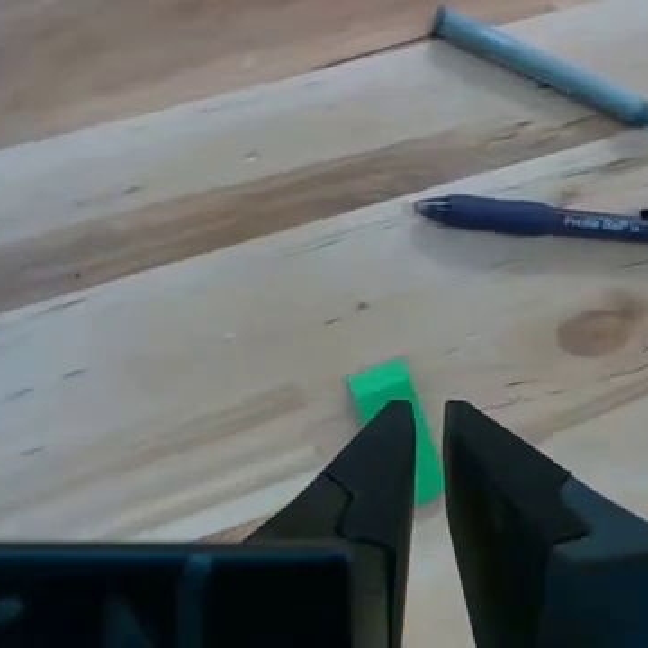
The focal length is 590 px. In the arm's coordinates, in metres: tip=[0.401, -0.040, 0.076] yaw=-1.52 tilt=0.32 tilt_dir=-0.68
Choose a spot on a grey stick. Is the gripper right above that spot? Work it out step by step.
Grey stick: pixel (546, 69)
Going straight down, the gripper lands at: (358, 358)
Offset right in the image ≈ 0.063 m
Offset up in the image ≈ 0.095 m
Image right, in the arm's axes = (cos(yaw), sin(yaw)) = (cos(-1.52), sin(-1.52)) = (0.051, -0.999)
Image up, in the arm's axes = (-sin(yaw), cos(yaw)) = (0.999, 0.051)
Move = offset right * image right + offset up * image up = 0.063 * (0.051, -0.999) + 0.095 * (0.999, 0.051) = (0.098, -0.058) m
Goal = tip + move = (0.401, -0.040) + (0.098, -0.058) = (0.499, -0.098) m
Length of the move = sqrt(0.098^2 + (-0.058)^2) = 0.114 m
Lined up (within 0.02 m)? 0.114 >= 0.02, so no
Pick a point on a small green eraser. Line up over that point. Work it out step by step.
Small green eraser: pixel (384, 386)
Going straight down, the gripper lands at: (358, 358)
Offset right in the image ≈ 0.008 m
Offset up in the image ≈ -0.009 m
Image right, in the arm's axes = (cos(yaw), sin(yaw)) = (cos(-1.52), sin(-1.52)) = (0.051, -0.999)
Image up, in the arm's axes = (-sin(yaw), cos(yaw)) = (0.999, 0.051)
Move = offset right * image right + offset up * image up = 0.008 * (0.051, -0.999) + (-0.009) * (0.999, 0.051) = (-0.009, -0.008) m
Goal = tip + move = (0.401, -0.040) + (-0.009, -0.008) = (0.392, -0.048) m
Length of the move = sqrt((-0.009)^2 + (-0.008)^2) = 0.012 m
Lined up before the move (within 0.02 m)? 0.012 < 0.02, so yes
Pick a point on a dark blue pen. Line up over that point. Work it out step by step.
Dark blue pen: pixel (596, 224)
Going straight down, the gripper lands at: (358, 358)
Offset right in the image ≈ 0.081 m
Offset up in the image ≈ 0.045 m
Image right, in the arm's axes = (cos(yaw), sin(yaw)) = (cos(-1.52), sin(-1.52)) = (0.051, -0.999)
Image up, in the arm's axes = (-sin(yaw), cos(yaw)) = (0.999, 0.051)
Move = offset right * image right + offset up * image up = 0.081 * (0.051, -0.999) + 0.045 * (0.999, 0.051) = (0.049, -0.079) m
Goal = tip + move = (0.401, -0.040) + (0.049, -0.079) = (0.450, -0.119) m
Length of the move = sqrt(0.049^2 + (-0.079)^2) = 0.093 m
Lined up before the move (within 0.02 m)? 0.093 >= 0.02, so no
